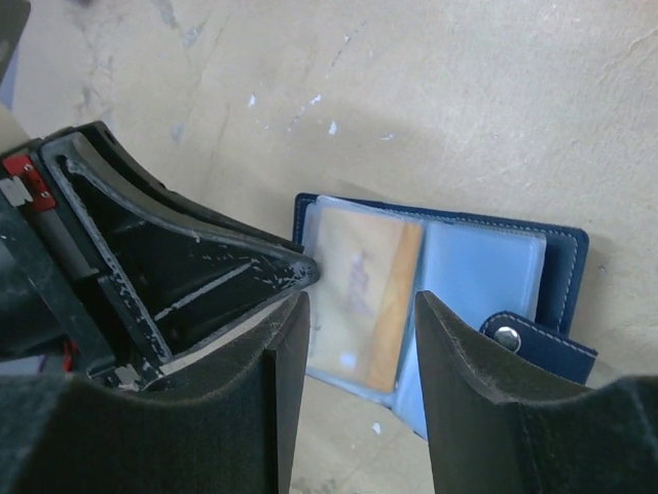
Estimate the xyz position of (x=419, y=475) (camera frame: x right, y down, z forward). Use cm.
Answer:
(4.6, 11.5, 21.9)

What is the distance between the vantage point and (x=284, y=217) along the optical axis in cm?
27.4

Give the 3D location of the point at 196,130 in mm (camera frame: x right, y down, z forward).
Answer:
(-94, -83, 329)

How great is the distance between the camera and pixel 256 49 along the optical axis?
0.939 ft

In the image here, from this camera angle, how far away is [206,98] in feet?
1.052

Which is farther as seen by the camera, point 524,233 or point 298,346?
point 524,233

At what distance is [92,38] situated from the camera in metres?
0.427

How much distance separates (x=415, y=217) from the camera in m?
0.207

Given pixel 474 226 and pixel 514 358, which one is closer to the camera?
pixel 514 358

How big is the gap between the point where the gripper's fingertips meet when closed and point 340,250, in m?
0.081

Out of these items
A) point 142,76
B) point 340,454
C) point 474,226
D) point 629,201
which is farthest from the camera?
point 142,76

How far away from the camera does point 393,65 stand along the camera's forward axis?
22.3 cm

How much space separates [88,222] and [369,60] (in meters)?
0.153

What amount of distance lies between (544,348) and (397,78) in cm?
14.5

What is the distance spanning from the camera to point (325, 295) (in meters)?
0.234

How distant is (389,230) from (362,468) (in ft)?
0.439

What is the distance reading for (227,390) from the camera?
70mm

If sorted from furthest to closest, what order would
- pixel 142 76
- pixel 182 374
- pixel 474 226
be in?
1. pixel 142 76
2. pixel 474 226
3. pixel 182 374

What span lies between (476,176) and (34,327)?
0.194 meters

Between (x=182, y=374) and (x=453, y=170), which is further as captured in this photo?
(x=453, y=170)

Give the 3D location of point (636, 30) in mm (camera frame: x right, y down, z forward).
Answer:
(114, -80, 156)

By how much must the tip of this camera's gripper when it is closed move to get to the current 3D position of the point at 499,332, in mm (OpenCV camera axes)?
(51, 14, 9)

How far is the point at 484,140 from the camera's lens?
0.194 metres

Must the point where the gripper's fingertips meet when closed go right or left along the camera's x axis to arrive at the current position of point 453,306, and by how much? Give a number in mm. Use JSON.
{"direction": "right", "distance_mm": 43}

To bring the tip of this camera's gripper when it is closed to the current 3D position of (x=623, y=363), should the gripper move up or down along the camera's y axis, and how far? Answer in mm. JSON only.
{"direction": "down", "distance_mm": 27}

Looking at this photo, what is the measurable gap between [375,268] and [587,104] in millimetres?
114

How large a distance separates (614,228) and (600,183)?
0.72 inches
